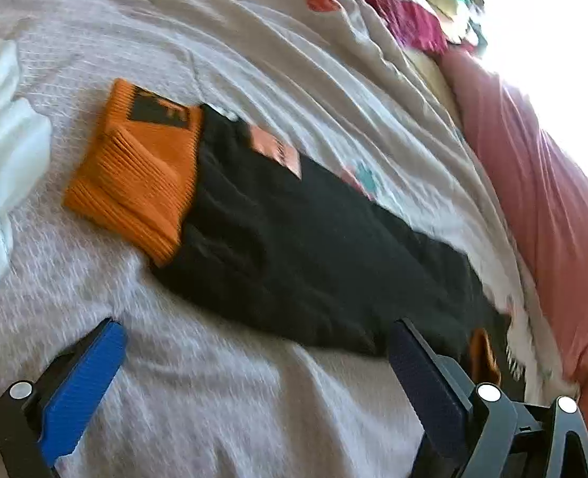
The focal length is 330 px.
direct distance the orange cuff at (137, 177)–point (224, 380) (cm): 8.6
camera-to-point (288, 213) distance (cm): 17.8
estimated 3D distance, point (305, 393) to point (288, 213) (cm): 9.3
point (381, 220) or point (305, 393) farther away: point (381, 220)
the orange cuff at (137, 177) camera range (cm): 11.3
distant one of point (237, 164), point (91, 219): point (237, 164)
